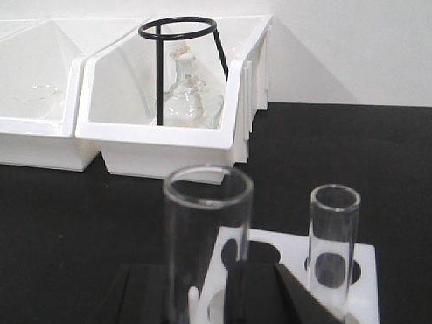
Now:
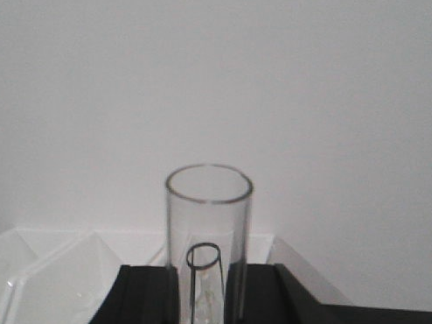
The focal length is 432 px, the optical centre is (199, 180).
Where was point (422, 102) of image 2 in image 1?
out of view
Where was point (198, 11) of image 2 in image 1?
out of view
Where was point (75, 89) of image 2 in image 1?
out of view
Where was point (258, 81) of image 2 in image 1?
out of view
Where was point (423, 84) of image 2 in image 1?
out of view
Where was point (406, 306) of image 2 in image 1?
[417, 97]
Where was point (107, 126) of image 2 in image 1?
out of view
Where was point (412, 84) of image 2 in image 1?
out of view
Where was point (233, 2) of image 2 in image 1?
out of view
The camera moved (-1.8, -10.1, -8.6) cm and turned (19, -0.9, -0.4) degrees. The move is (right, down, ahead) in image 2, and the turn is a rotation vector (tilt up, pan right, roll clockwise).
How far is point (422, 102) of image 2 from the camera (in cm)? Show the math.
Same point in image 1: out of view, so can't triangulate
Depth by eye: about 55.8 cm
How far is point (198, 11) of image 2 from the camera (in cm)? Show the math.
Same point in image 1: out of view, so can't triangulate
Depth by eye: about 60.8 cm
